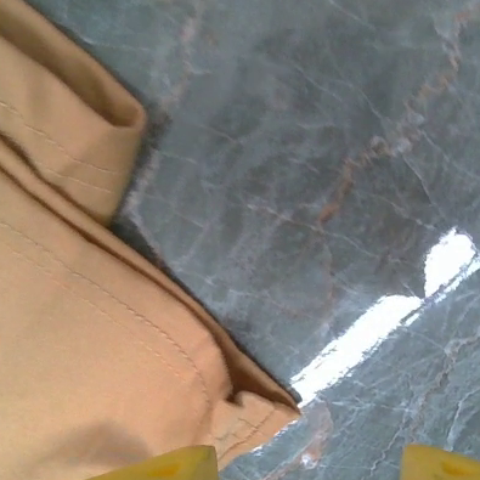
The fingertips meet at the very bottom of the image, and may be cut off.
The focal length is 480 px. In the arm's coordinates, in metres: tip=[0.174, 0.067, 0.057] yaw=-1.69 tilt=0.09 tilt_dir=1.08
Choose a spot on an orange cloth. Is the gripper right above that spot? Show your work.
Orange cloth: at (68, 365)
Spot straight below the gripper: (322, 344)
Offset right in the picture ≈ -0.077 m
Offset up in the picture ≈ -0.009 m
Picture right, in the arm's axes = (cos(yaw), sin(yaw)) = (cos(-1.69), sin(-1.69)) = (-0.119, -0.993)
Picture up, in the arm's axes = (-sin(yaw), cos(yaw)) = (0.993, -0.119)
Move = offset right × picture right + offset up × picture up = -0.077 × (-0.119, -0.993) + (-0.009) × (0.993, -0.119) = (0.000, 0.078) m
Target = tip + move = (0.174, 0.067) + (0.000, 0.078) = (0.174, 0.145) m
Length of the move = √(0.000² + 0.078²) = 0.078 m
Lined up (within 0.02 m)? 0.078 ≥ 0.02, so no
